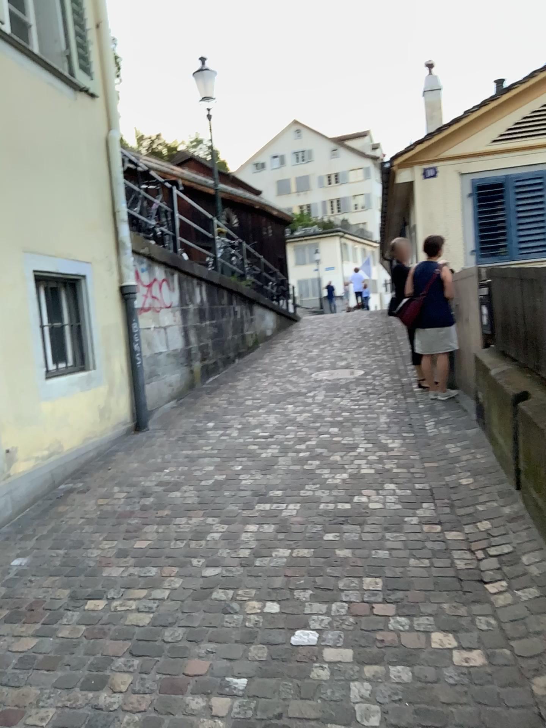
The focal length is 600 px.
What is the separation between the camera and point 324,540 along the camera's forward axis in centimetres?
319

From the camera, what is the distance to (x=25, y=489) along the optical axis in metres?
4.09

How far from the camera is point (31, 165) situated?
449 cm

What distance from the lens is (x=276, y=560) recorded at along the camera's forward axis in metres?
3.00

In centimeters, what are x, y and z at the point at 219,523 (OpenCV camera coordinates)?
(-31, 97, 351)

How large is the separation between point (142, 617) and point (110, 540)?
889mm

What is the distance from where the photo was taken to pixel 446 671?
209cm

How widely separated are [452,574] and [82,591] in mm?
1707

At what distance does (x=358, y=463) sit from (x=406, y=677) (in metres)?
2.34

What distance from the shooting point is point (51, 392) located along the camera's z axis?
447 centimetres

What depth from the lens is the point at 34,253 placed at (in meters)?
4.43

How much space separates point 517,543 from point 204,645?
5.03 feet

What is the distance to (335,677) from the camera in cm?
210

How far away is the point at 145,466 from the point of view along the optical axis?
186 inches

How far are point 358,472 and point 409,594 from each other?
5.36 feet

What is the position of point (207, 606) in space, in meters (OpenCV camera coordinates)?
(-0.28, 1.09, 2.62)

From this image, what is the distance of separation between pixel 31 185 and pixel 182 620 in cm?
336

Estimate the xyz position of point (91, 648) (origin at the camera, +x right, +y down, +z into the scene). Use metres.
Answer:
(-0.71, 1.15, 2.37)
